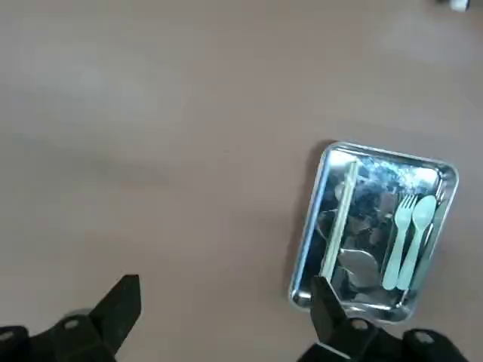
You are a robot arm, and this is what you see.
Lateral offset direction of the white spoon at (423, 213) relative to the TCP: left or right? For the white spoon at (423, 213), it's right.
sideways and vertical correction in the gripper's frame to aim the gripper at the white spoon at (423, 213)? Move the gripper 28.1 cm right and 2.9 cm down.
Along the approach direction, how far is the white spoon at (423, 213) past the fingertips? It's 29.4 cm.
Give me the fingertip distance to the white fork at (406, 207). Around 39.4 cm to the white fork at (406, 207).
